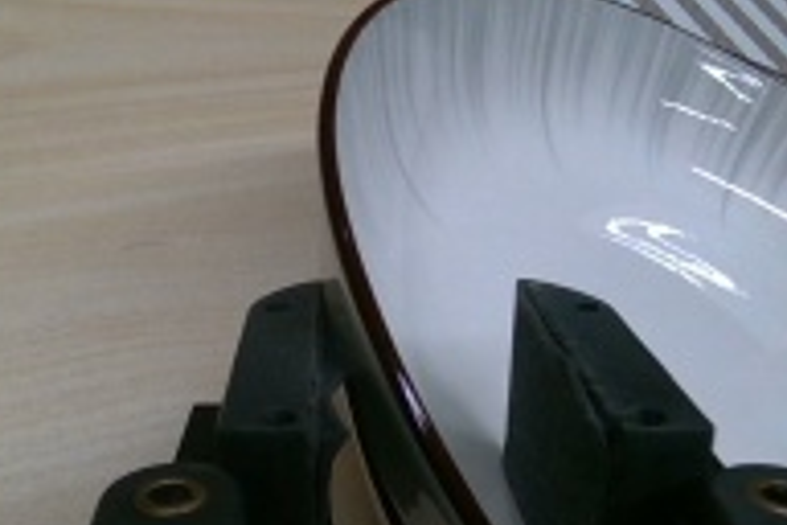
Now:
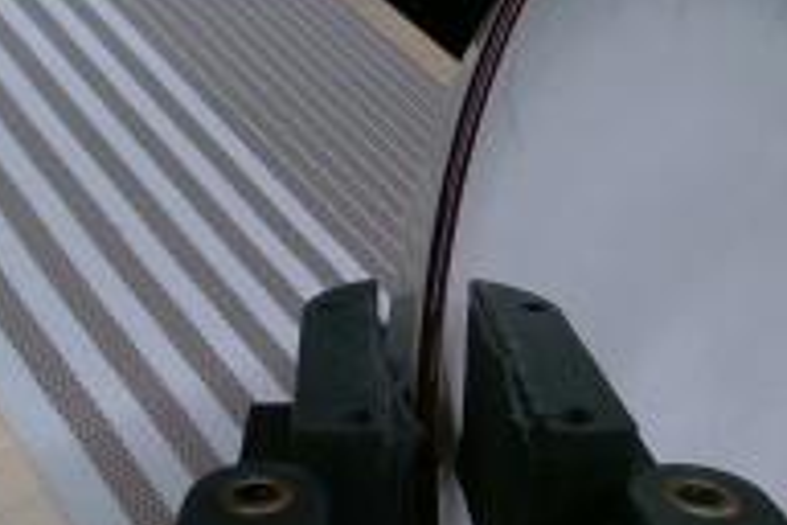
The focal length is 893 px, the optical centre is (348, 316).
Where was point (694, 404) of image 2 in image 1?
out of view
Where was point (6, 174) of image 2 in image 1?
out of view
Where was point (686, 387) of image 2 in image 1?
out of view
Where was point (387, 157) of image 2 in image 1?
out of view
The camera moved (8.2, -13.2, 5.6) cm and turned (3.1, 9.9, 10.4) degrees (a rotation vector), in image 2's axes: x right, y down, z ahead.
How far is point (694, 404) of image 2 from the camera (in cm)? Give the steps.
Same point in image 1: out of view, so can't triangulate
Estimated depth ≈ 17.1 cm
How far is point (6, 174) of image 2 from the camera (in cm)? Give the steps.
Same point in image 1: out of view, so can't triangulate
Estimated depth ≈ 31.7 cm
